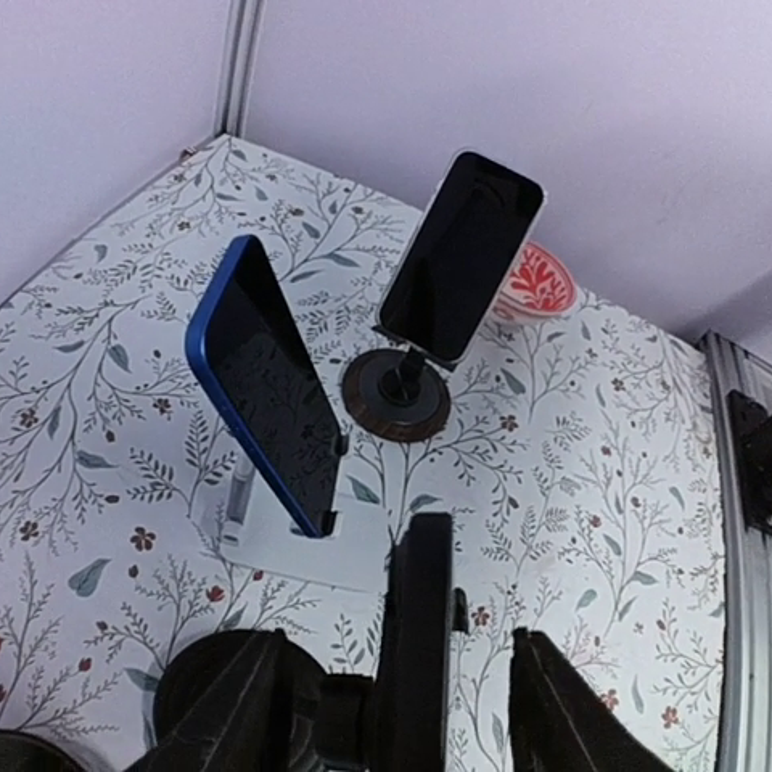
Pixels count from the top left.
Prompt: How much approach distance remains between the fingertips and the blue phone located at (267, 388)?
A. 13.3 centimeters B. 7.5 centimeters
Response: A

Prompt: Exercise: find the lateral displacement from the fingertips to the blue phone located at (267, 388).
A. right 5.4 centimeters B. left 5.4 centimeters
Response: B

